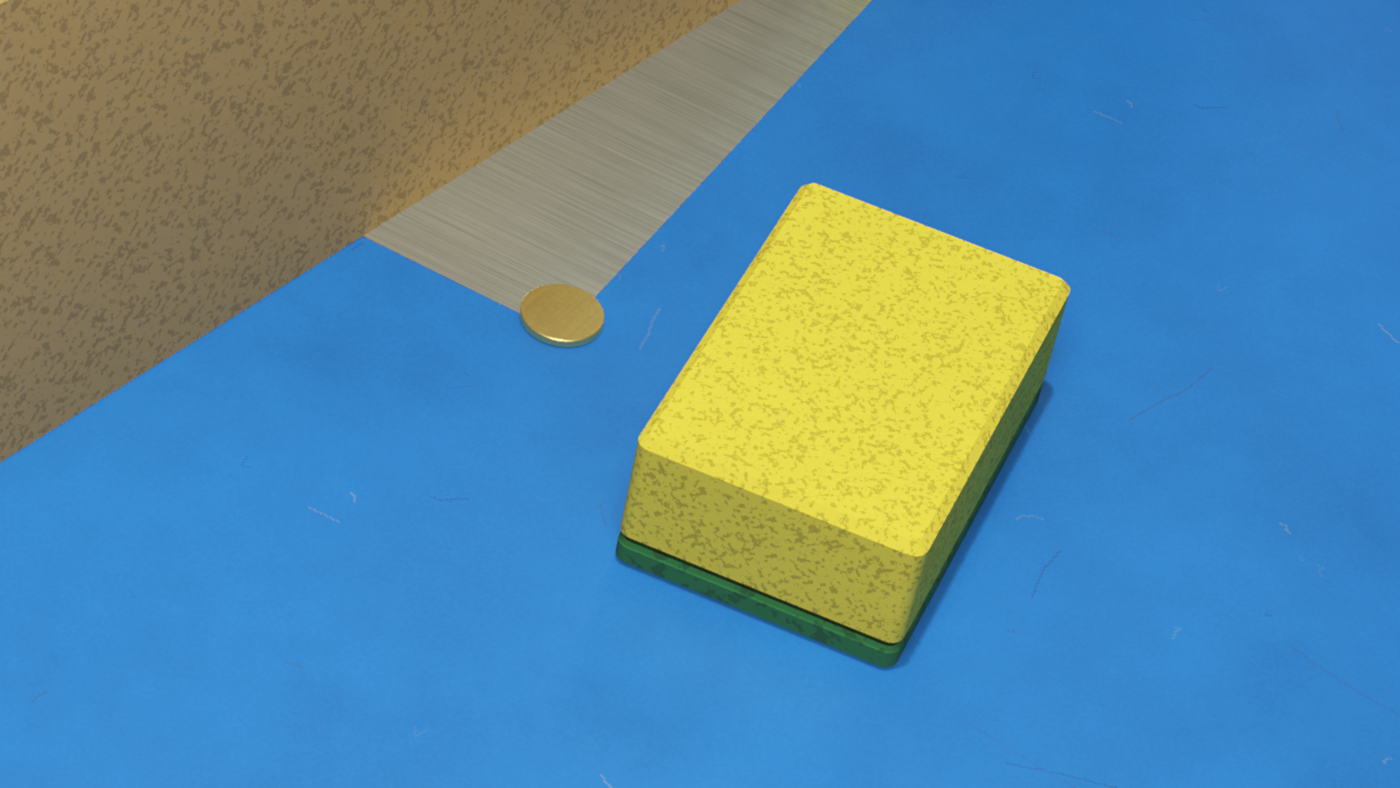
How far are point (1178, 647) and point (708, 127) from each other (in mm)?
177

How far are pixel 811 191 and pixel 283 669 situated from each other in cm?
16.1

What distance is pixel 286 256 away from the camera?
898 millimetres

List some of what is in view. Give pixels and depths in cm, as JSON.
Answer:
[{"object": "sponge", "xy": [841, 423], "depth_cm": 84.9}]

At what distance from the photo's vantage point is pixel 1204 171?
0.983 meters

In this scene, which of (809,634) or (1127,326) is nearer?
(809,634)

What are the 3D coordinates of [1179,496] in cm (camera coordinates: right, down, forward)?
(10.1, 2.2, 90.1)

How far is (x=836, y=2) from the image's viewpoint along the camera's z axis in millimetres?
1008

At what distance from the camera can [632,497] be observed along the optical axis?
84.7 centimetres

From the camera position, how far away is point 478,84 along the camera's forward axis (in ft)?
3.031

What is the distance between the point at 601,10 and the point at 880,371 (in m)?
0.133

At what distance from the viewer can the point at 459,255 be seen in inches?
36.22

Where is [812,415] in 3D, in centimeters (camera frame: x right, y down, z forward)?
(2.2, 0.4, 85.0)

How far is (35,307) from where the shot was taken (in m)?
0.831

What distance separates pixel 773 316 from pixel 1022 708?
0.095 meters

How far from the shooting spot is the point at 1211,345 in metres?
0.938

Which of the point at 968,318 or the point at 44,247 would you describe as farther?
the point at 968,318

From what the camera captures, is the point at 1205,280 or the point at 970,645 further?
the point at 1205,280
